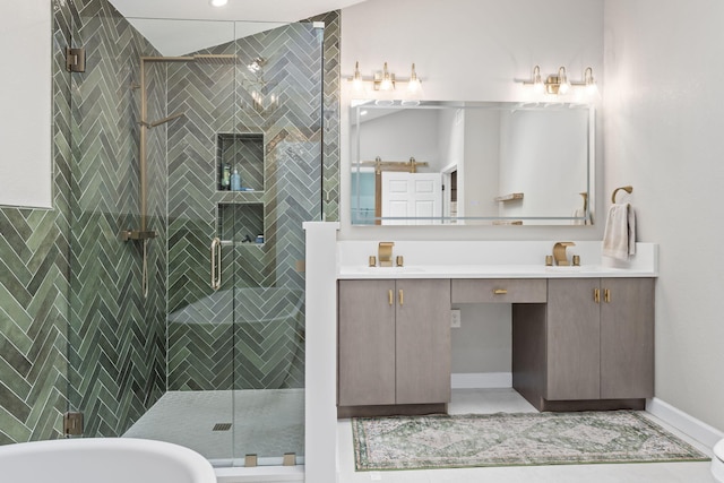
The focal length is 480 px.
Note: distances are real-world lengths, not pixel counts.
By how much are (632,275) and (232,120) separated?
241 centimetres

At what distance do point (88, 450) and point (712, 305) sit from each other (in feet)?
9.06

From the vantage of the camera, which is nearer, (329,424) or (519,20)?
(329,424)

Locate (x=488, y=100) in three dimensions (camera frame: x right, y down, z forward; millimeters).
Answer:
(872, -978, 3346)

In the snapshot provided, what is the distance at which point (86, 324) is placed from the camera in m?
2.04

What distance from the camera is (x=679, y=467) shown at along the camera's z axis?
2.23 metres

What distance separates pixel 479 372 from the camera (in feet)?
11.1

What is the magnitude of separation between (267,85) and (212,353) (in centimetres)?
118

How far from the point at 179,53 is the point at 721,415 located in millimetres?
3046

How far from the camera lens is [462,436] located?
8.42ft

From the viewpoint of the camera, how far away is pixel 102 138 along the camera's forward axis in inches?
81.7

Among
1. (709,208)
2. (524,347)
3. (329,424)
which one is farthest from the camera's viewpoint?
(524,347)

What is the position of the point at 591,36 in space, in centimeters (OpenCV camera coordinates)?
(160, -143, 339)

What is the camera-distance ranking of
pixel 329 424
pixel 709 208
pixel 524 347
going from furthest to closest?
1. pixel 524 347
2. pixel 709 208
3. pixel 329 424

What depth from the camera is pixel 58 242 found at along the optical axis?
1.92 m

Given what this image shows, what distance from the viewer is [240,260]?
2045mm

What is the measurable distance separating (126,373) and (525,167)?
270cm

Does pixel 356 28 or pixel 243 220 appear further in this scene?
pixel 356 28

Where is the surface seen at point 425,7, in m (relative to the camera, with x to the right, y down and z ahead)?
(0.43, -1.59, 3.29)

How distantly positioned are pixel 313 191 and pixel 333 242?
0.29m

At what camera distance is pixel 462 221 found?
11.0 feet

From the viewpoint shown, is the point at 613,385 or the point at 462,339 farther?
the point at 462,339

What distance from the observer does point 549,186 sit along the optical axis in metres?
3.37
